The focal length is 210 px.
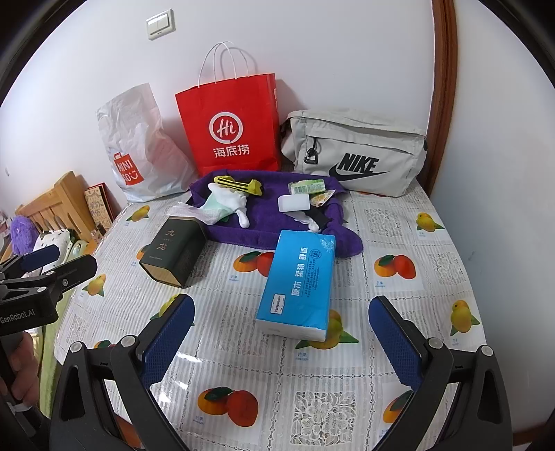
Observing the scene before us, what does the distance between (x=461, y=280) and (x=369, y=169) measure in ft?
1.03

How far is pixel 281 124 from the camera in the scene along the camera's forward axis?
1.770 ft

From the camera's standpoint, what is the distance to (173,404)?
0.20 metres

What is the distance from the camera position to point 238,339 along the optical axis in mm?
277

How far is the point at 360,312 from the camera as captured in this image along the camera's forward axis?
0.957ft

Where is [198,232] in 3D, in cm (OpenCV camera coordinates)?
(-15.5, -0.6, 37.7)

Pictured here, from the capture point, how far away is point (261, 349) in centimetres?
26.5

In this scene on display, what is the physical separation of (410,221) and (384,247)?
118 mm

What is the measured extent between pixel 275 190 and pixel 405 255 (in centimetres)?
33.0

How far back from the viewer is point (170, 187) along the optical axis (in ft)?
1.69

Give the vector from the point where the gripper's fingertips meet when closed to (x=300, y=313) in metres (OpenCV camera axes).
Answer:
(0.020, 0.056, 0.115)

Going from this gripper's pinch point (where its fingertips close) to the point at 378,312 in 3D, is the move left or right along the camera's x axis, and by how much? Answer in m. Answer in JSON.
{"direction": "right", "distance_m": 0.048}

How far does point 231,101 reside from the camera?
1.333 feet

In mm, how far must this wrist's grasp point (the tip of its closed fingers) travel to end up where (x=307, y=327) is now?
130

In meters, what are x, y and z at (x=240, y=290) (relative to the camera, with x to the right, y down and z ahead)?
(-0.069, 0.089, 0.337)

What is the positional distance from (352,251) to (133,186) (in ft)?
1.87

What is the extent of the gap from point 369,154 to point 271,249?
303mm

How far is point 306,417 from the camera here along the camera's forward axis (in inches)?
7.60

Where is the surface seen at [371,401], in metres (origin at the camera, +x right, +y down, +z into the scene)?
(0.115, 0.213, 0.195)

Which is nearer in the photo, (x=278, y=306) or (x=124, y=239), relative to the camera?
(x=278, y=306)

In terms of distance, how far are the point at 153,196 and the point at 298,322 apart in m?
0.52

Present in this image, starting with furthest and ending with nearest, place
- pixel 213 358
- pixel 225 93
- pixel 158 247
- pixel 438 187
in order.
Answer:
pixel 438 187
pixel 225 93
pixel 158 247
pixel 213 358

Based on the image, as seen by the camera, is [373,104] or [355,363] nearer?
[355,363]

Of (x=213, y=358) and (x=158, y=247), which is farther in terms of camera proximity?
(x=158, y=247)

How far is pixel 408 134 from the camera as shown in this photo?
1.301ft

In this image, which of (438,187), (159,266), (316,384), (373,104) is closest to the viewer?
(316,384)

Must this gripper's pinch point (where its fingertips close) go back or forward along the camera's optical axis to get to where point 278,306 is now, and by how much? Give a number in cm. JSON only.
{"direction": "forward", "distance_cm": 12.3}
